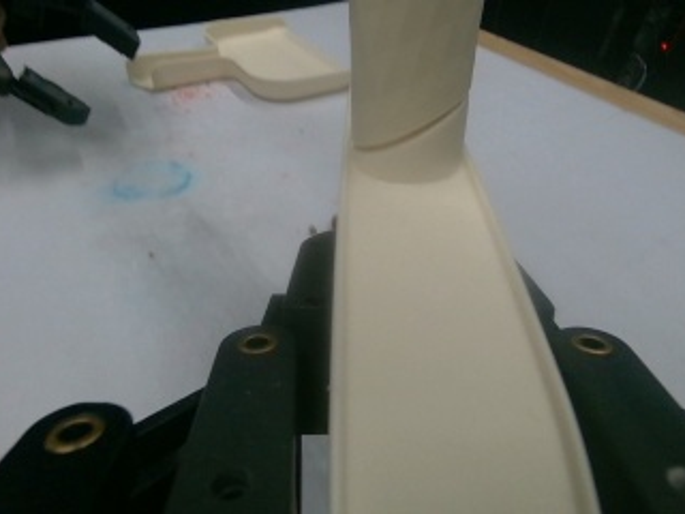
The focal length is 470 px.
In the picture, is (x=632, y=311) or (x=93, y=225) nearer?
(x=632, y=311)

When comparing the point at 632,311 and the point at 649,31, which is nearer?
the point at 632,311

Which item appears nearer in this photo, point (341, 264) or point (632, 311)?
point (341, 264)

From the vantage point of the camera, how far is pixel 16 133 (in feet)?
1.143

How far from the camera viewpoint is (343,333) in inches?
2.99

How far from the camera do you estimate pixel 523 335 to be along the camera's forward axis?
0.237ft

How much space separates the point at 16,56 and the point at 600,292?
1.747ft

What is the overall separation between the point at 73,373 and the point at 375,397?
180mm

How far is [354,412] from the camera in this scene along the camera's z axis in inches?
2.59

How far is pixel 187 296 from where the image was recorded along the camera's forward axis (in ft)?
0.765

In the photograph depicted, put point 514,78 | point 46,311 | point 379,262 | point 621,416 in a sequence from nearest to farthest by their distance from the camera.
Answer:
point 621,416 < point 379,262 < point 46,311 < point 514,78

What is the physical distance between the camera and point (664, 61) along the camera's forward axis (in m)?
1.623

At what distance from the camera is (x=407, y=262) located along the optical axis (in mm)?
86

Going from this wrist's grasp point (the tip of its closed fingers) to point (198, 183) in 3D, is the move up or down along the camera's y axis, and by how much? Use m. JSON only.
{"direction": "up", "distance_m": 0.055}

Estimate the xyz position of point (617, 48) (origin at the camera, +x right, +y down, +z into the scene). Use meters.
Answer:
(0.963, -0.730, 1.576)

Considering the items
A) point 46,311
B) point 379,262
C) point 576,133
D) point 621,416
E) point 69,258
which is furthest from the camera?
point 576,133

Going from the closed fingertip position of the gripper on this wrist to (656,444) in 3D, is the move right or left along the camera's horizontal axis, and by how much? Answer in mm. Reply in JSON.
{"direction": "right", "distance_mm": 23}

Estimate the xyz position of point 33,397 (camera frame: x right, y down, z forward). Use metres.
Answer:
(-0.124, 0.057, 0.192)

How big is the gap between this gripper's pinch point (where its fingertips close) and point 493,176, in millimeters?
238

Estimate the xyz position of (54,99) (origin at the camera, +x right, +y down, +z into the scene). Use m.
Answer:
(-0.179, -0.098, 0.296)

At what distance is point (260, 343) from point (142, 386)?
0.144 metres

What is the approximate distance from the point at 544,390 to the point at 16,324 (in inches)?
9.29

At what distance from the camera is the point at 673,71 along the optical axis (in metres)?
1.602

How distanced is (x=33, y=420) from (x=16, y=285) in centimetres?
8.3

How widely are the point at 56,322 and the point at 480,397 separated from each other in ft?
0.712

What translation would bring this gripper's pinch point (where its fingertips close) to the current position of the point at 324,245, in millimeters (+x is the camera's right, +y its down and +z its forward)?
(-17, -9, -8)

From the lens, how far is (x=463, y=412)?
6.4 centimetres
